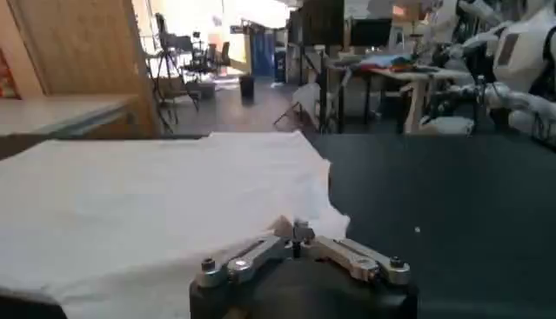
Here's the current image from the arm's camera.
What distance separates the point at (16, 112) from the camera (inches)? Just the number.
38.4
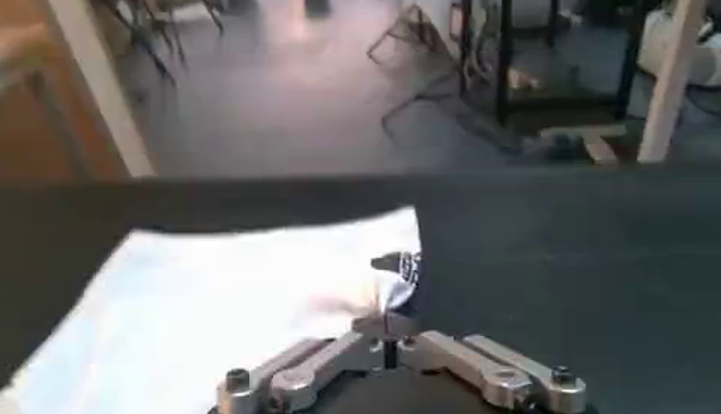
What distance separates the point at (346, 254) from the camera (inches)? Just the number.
12.3
